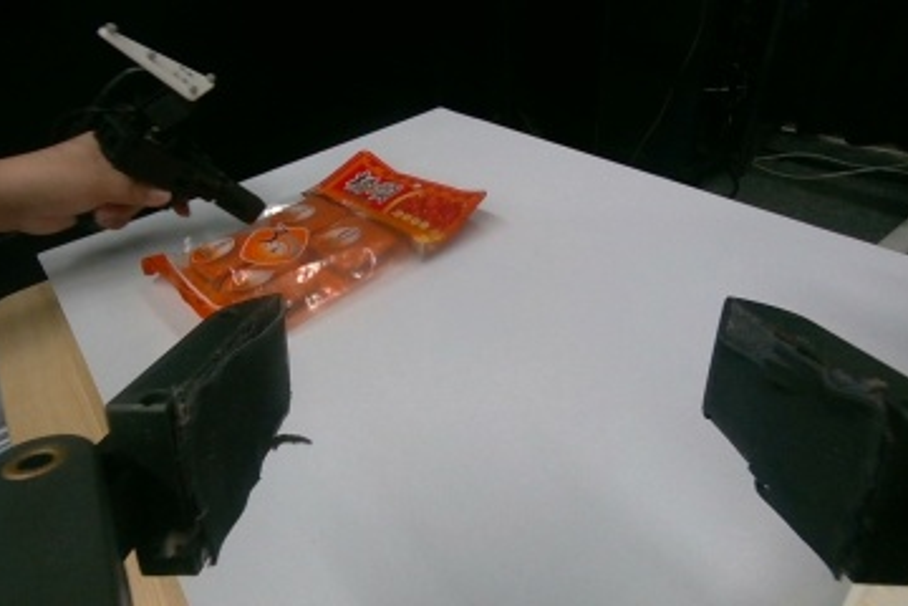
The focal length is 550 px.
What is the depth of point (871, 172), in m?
1.758
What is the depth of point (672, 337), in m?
0.358
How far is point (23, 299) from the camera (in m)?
0.497
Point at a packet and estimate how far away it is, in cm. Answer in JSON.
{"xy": [379, 215], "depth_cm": 49.3}
